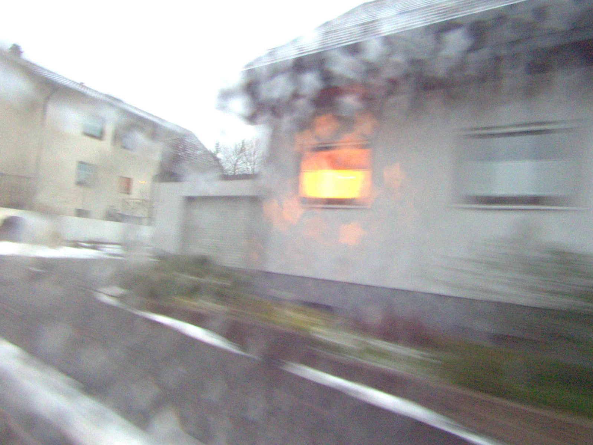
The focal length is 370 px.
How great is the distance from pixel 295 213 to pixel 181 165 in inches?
959

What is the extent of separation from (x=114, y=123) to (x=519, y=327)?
77.8ft

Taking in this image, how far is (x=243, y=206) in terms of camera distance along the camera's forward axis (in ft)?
37.1

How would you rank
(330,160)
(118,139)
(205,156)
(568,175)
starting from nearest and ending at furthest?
(568,175)
(330,160)
(118,139)
(205,156)

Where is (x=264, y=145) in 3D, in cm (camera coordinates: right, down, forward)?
(-59, -138, 691)

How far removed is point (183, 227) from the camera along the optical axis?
1243cm

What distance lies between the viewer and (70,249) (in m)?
9.91

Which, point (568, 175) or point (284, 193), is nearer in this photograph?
point (568, 175)

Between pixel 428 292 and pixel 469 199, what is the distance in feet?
4.43

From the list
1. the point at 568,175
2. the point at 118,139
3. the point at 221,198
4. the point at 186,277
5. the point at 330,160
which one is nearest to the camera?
the point at 568,175

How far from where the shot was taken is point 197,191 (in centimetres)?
1209

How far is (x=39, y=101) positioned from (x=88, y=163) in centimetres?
371

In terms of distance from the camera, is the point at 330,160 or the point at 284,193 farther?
the point at 330,160

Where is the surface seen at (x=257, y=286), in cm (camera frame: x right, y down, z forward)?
(-70, 111, 652)

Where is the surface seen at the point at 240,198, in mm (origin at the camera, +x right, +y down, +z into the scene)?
(-1739, -701, 11399)

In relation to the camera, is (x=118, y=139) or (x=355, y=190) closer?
(x=355, y=190)

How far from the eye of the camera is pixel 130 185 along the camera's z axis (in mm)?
25156

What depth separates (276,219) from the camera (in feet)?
21.6

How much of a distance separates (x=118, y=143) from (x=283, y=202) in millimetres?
21594

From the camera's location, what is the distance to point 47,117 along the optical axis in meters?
19.5

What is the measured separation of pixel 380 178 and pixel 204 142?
101ft

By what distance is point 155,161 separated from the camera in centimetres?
2668

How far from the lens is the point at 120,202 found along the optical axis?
2446 cm
